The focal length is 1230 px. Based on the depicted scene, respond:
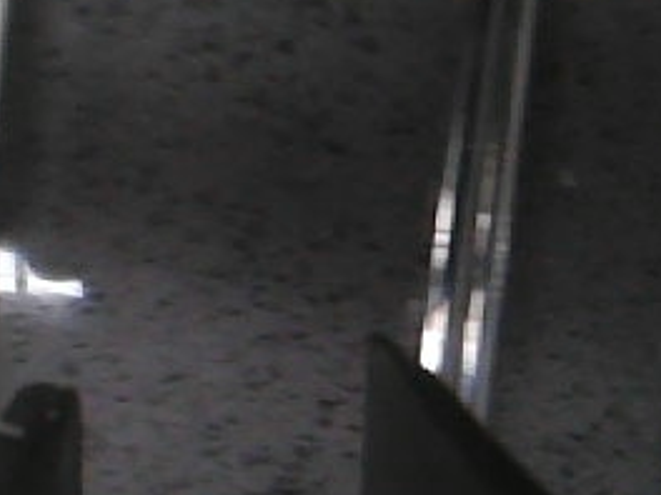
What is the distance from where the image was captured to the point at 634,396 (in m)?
0.225

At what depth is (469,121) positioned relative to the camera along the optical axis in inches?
8.24

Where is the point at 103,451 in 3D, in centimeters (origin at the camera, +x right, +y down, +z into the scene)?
(-3.9, 3.5, 21.1)

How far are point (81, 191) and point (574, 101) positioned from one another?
0.276ft

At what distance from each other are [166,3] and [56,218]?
4.0 centimetres

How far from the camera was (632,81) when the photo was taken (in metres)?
0.213

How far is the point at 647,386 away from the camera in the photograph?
0.737 feet

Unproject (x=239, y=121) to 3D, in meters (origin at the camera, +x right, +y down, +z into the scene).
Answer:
(-0.015, -0.021, 0.203)

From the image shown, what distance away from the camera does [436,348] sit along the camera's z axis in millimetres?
217

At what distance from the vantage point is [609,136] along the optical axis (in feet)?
0.702

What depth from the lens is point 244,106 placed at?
203 mm

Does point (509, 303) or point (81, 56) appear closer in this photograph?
point (81, 56)

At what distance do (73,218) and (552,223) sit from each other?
0.081 meters

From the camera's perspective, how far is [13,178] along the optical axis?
19.9cm

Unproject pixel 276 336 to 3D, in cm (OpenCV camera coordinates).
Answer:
(-0.9, 1.5, 21.2)

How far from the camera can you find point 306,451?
21.7cm
